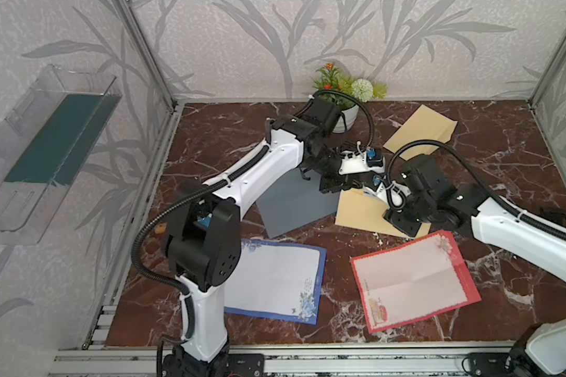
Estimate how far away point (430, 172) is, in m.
0.653
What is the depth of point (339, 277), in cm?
87.8
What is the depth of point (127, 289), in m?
0.861
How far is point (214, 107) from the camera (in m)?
1.226
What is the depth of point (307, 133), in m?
0.651
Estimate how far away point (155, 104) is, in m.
1.199
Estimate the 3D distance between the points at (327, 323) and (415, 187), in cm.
37.3
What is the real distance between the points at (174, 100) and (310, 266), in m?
0.729
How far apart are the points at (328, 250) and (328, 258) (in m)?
0.020
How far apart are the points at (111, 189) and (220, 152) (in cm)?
28.5
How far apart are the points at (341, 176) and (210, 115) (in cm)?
60.5
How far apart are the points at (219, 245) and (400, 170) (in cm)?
33.4
